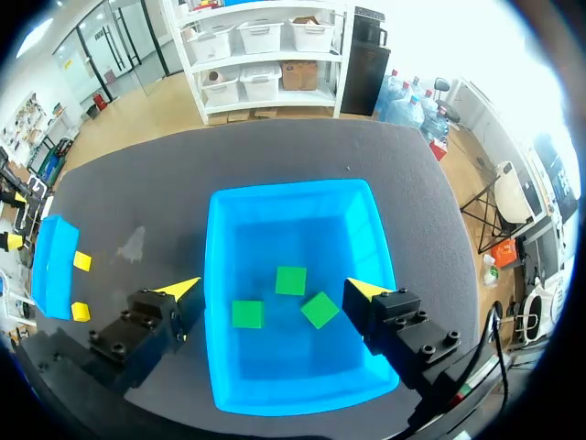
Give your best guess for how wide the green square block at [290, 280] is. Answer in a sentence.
That'd be about 1.1 inches.
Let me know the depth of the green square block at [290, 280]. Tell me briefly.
Around 7.4 inches.
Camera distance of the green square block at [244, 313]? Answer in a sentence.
The camera is 7.3 inches from the green square block at [244, 313].
